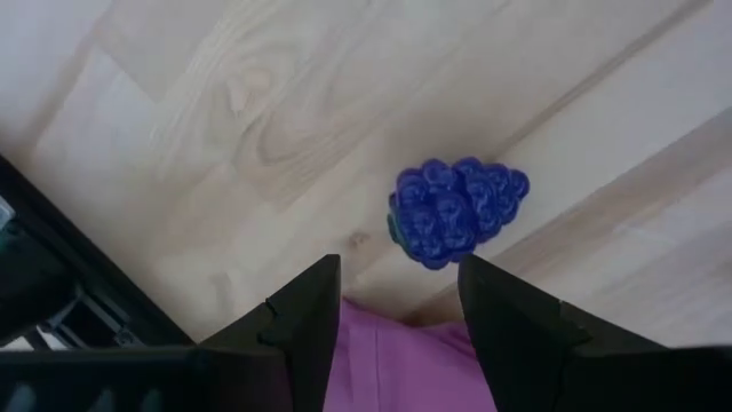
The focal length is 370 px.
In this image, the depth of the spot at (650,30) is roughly 151 millimeters.
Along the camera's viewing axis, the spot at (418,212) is 155 millimeters out.
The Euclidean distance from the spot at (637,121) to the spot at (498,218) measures 77 millimeters.
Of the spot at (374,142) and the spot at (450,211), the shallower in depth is the spot at (450,211).
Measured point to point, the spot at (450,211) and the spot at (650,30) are 111 millimeters apart.
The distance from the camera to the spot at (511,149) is 179 millimeters.
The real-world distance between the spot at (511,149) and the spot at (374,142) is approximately 68 millimeters.
